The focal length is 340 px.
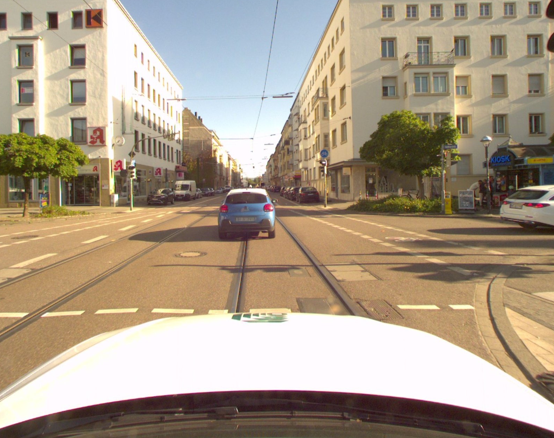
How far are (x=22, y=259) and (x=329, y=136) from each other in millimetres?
32202

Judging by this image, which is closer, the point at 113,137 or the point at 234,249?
the point at 234,249

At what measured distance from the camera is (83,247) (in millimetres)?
9078

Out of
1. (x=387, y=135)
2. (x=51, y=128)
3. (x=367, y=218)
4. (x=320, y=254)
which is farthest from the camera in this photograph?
(x=51, y=128)

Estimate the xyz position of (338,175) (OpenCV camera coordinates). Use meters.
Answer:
(5.83, -4.20, 32.71)

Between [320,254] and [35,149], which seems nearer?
[320,254]

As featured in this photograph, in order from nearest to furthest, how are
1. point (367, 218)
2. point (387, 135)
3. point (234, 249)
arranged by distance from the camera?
point (234, 249)
point (367, 218)
point (387, 135)

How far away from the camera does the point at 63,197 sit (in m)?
27.1

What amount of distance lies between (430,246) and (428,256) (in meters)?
1.30

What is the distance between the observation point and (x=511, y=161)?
1954cm

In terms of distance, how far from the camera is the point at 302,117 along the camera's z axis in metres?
55.4

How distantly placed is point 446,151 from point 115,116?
25285mm

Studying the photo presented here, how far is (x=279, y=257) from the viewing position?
7.58m

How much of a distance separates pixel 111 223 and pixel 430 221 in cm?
1417

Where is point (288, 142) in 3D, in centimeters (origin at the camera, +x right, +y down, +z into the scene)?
(250, -1754, 7731)

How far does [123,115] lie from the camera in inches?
1146

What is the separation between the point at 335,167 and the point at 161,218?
17.7 meters

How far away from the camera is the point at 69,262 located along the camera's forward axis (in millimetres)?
7336

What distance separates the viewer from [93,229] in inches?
516

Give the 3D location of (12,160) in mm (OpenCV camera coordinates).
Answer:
(-13387, -2875, 16070)

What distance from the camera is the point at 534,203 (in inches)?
427

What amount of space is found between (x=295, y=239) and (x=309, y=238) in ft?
1.40

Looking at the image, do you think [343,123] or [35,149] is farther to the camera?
[343,123]
